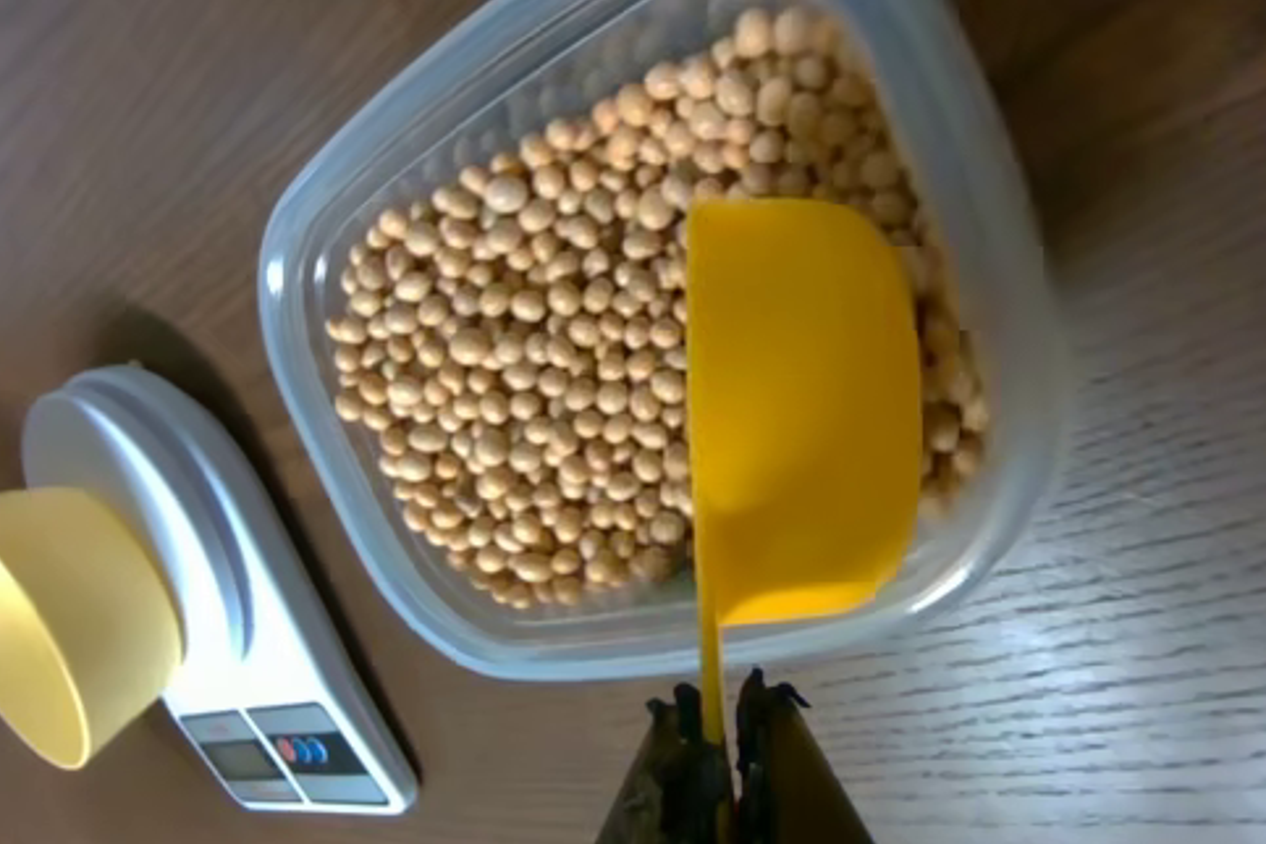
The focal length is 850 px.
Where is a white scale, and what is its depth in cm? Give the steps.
Position in the image: (268, 701)
Edge pixels: (78, 379), (347, 810)
Span in the image = √((347 - 78)² + (810 - 379)²) = 508 px
Physical span ≈ 21.6 cm
Depth = focal length × physical span / span in the image = 850 × 21.6 / 508 = 36.1 cm
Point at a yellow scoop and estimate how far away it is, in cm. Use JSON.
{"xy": [803, 399], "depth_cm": 9.7}
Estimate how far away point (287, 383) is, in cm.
19.4
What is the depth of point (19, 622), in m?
0.376
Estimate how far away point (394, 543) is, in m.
0.201
